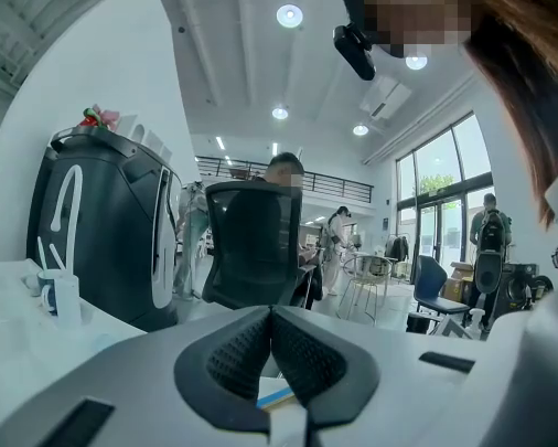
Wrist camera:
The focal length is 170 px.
[INFO] which nearer the point at <299, 113> or the point at <160, 148>: the point at <160, 148>
[INFO] spatial distance the point at <274, 262> to the point at <373, 223>: 7.19 meters
[INFO] larger camera distance the point at <190, 102> or the point at <150, 306>: the point at <190, 102>
[INFO] range to the point at <154, 322>: 0.73 meters
[INFO] camera depth of the point at <373, 223>: 6.69 meters
